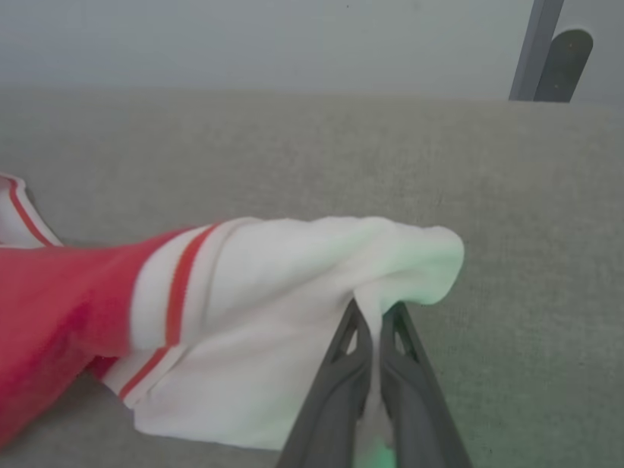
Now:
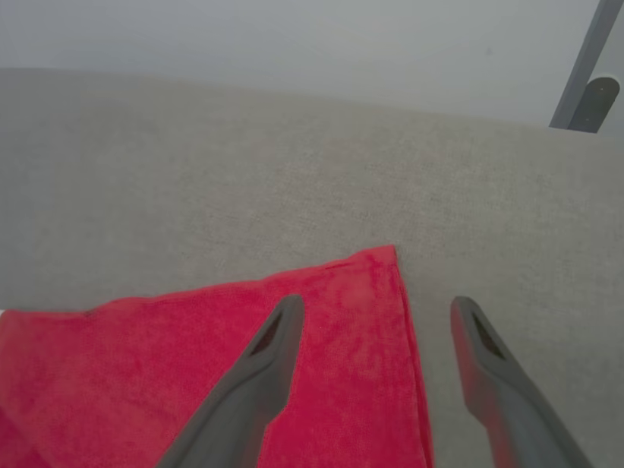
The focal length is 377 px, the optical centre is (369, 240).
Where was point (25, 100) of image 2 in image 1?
out of view
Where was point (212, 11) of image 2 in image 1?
[37, 25]
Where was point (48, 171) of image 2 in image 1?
out of view
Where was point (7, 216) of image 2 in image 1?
out of view
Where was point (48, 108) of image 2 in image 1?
out of view
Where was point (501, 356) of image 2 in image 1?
on the gripper
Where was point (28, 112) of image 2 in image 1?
out of view
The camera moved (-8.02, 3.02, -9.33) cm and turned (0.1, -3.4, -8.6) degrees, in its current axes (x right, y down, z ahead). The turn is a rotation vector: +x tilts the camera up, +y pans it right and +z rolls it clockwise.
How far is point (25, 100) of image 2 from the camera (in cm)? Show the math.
Same point in image 1: out of view, so can't triangulate
Depth ~ 39.7 cm
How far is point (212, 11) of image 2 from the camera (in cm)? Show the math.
Same point in image 1: (37, 25)
Lens distortion: too large to triangulate
Depth ~ 49.7 cm
